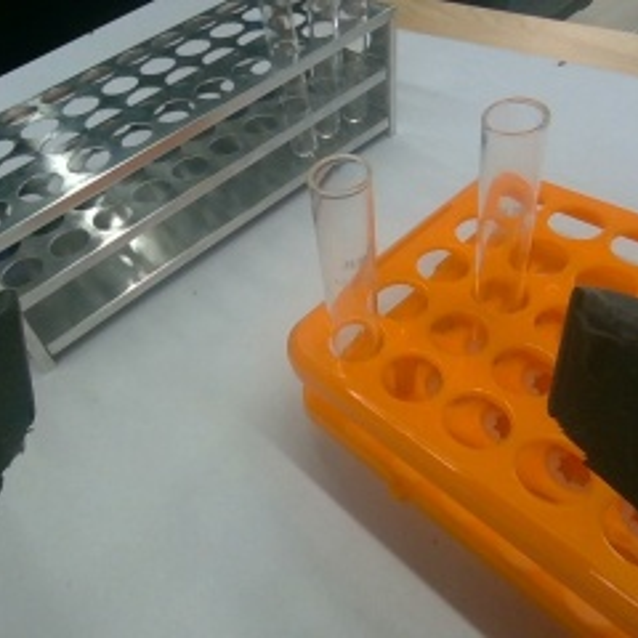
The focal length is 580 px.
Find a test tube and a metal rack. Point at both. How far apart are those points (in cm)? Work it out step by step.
Test tube: at (517, 118), depth: about 14.0 cm
Metal rack: at (102, 179), depth: about 23.5 cm
Offset in the image plane: about 12.5 cm
Depth offset = 23.5 - 14.0 = 9.5 cm
Straight-line distance = sqrt(offset in the image plane^2 + depth offset^2) = sqrt(12.5^2 + 9.5^2) = 15.7 cm
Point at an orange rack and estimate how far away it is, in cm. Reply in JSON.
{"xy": [431, 405], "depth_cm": 16.4}
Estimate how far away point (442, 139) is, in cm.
33.4
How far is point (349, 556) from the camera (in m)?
0.187
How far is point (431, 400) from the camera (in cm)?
16.5
